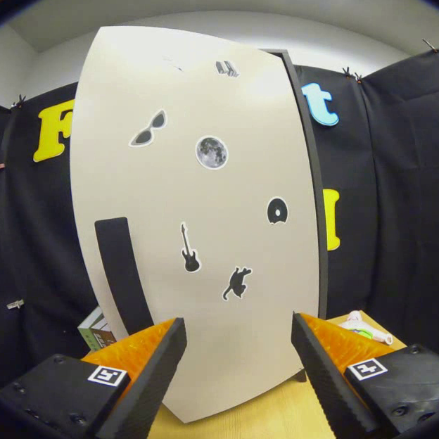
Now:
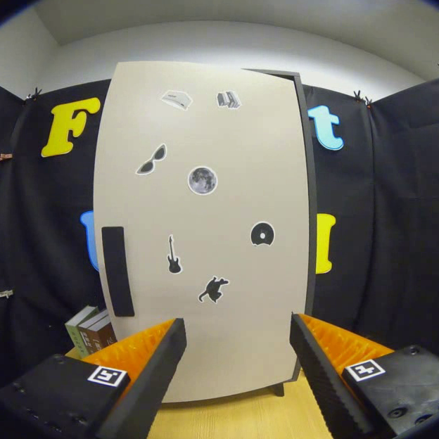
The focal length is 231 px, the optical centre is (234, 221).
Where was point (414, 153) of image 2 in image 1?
[410, 124]
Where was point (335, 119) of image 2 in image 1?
[327, 96]
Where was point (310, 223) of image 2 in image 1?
[316, 198]
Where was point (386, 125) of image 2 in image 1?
[379, 98]
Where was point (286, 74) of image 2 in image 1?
[275, 52]
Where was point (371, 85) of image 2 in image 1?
[359, 62]
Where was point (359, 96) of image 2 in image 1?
[349, 72]
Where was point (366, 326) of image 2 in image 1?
[379, 303]
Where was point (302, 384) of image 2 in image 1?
hidden
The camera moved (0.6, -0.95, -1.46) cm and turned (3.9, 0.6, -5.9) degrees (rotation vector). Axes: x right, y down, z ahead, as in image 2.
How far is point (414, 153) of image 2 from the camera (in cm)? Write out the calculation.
In image 1: (410, 124)
Lens distortion: too large to triangulate
Depth by eye ≈ 77.8 cm
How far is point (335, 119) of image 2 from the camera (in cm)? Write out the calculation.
In image 1: (327, 96)
Lens distortion: too large to triangulate
Depth by eye ≈ 99.4 cm
